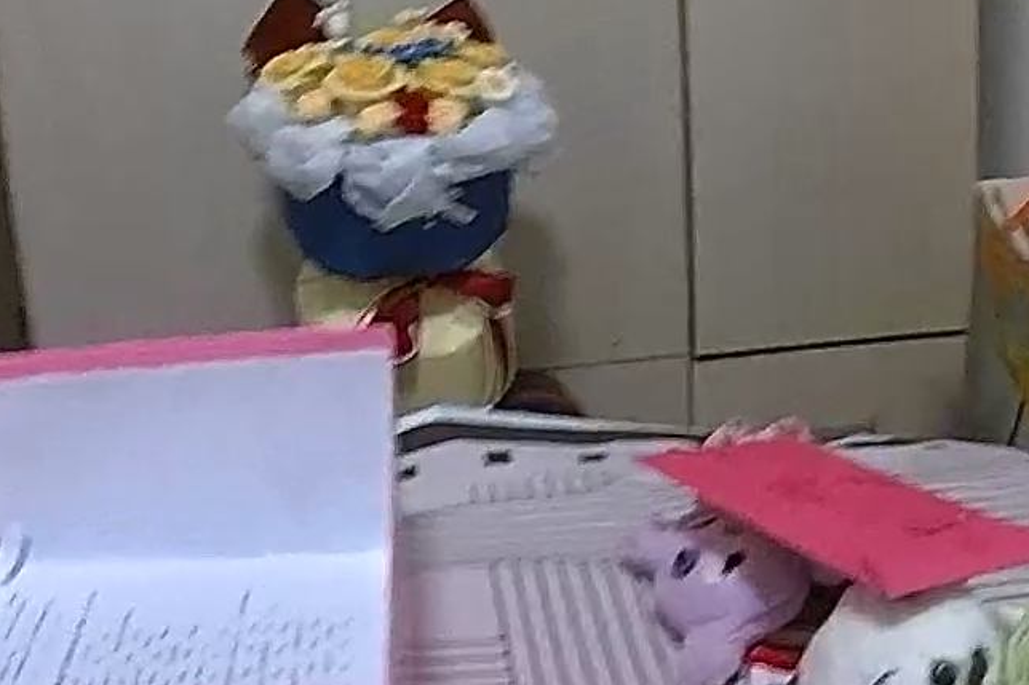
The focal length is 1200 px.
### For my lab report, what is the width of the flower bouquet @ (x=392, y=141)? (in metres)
The flower bouquet @ (x=392, y=141) measures 0.257 m across.

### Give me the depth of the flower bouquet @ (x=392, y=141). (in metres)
Measured from the camera, the flower bouquet @ (x=392, y=141) is 0.886 m away.

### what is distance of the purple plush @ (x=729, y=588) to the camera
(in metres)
From the lens, the purple plush @ (x=729, y=588) is about 0.458 m away.

